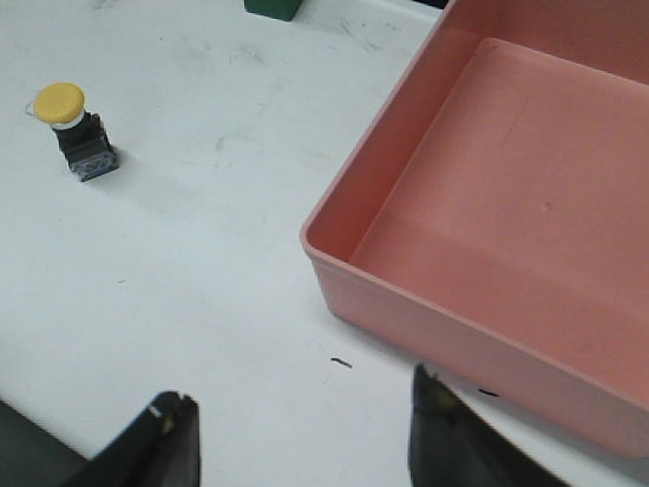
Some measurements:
[request] gripper has to go left to reach the yellow cap seen at (58, 105)?
[reply] yes
[request] The yellow cap seen at (58, 105) relative to the end effector axis, up/down, as seen from the wrist camera, in cm?
[reply] 3.3 up
[request] How far ahead of the fingertips is the yellow cap seen at (58, 105), measured along the gripper's pointing direction, in cm?
[reply] 34.3
